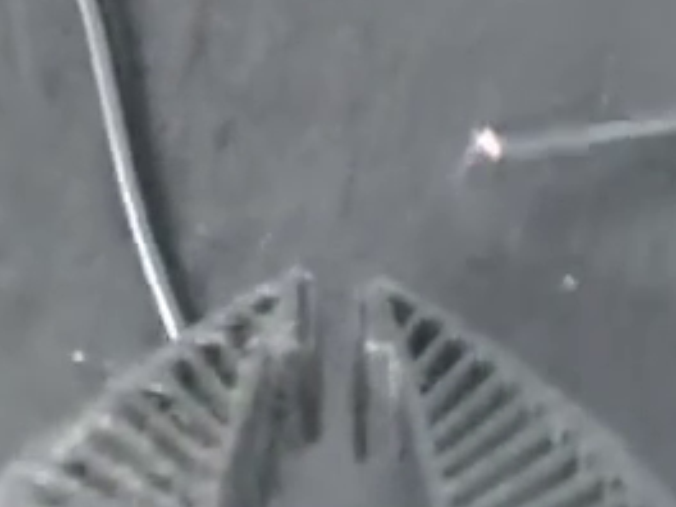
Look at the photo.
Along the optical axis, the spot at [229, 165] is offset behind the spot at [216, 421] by 0.04m.
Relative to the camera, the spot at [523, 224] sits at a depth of 0.14m.
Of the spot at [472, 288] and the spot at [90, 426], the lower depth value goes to the spot at [90, 426].
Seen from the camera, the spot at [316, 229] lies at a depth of 0.15m.
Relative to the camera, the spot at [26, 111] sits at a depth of 0.15m.
